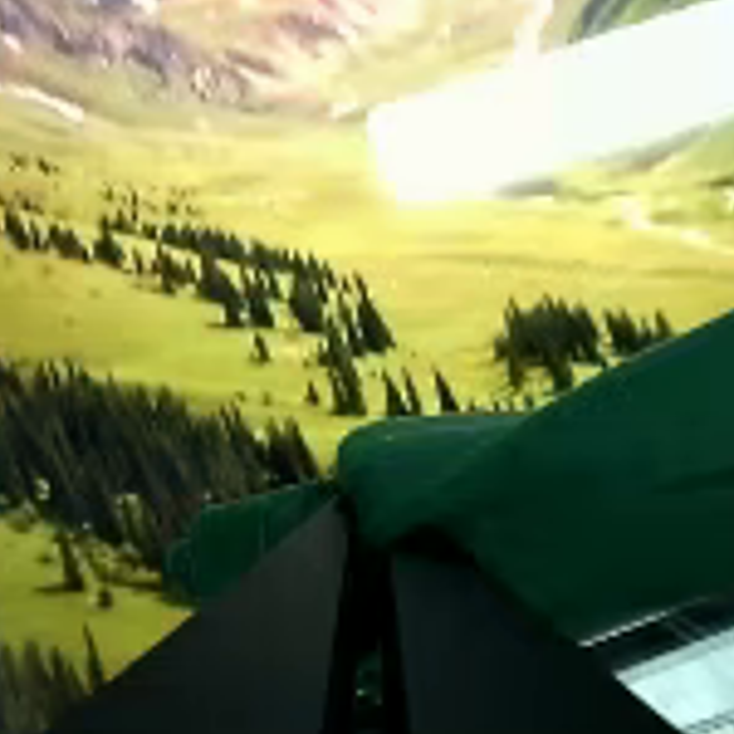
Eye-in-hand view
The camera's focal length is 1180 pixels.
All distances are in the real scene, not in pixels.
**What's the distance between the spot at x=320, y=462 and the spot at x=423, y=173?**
Around 15.2 centimeters

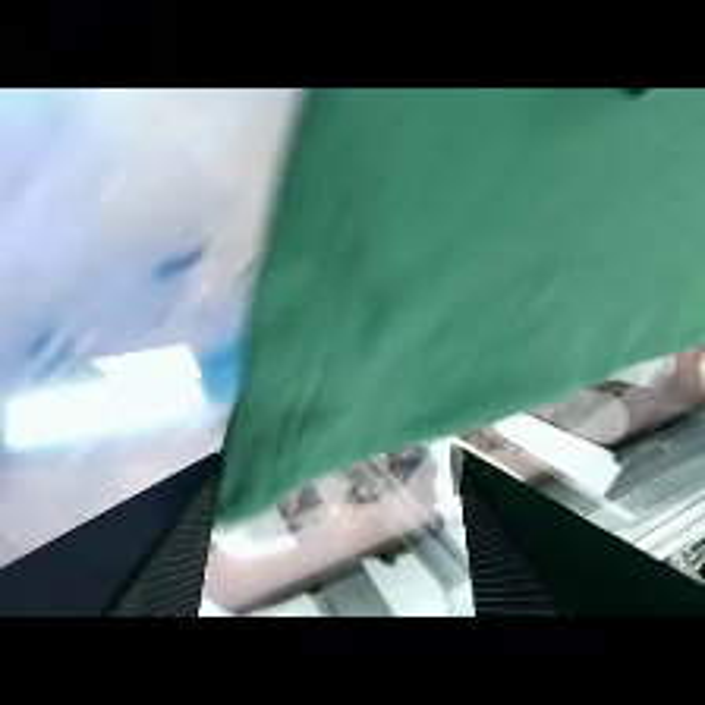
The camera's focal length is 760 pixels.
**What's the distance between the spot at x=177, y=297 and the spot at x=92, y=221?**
Around 2.8 centimeters

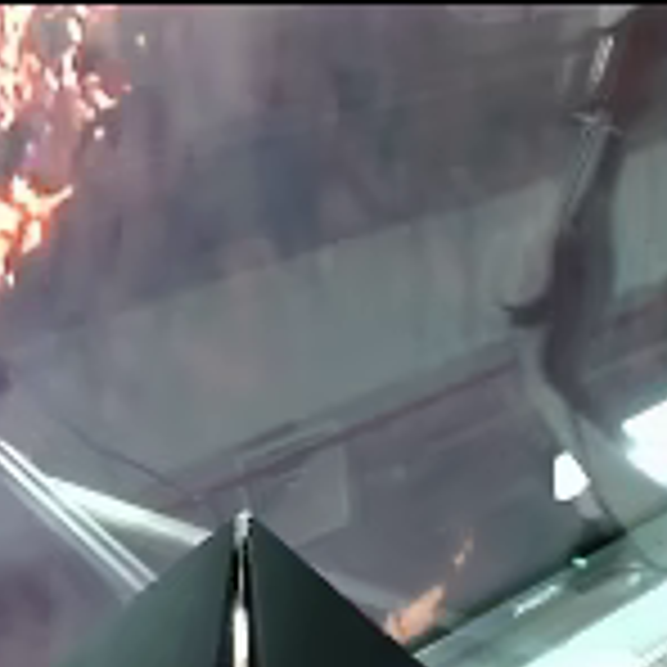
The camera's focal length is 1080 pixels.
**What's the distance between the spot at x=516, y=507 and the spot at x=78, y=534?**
Around 20.7 centimeters

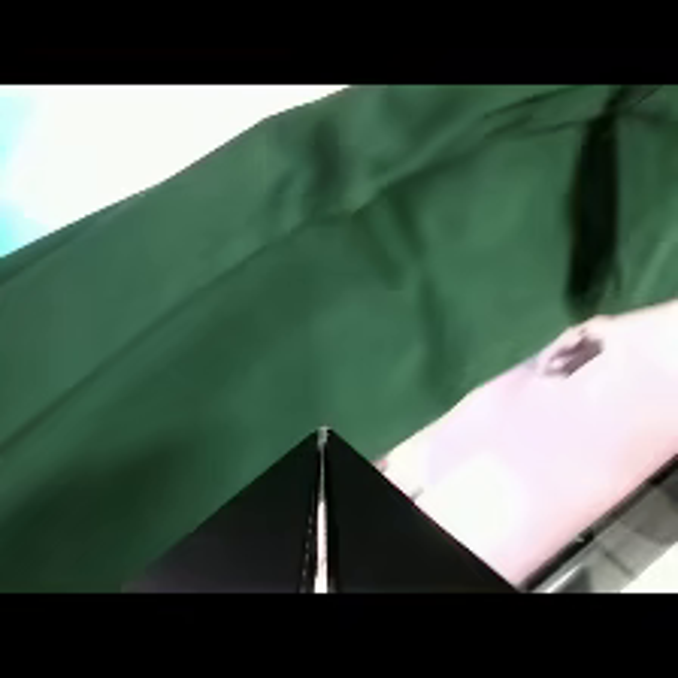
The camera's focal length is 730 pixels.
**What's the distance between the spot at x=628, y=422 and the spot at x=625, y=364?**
Around 3.5 centimeters

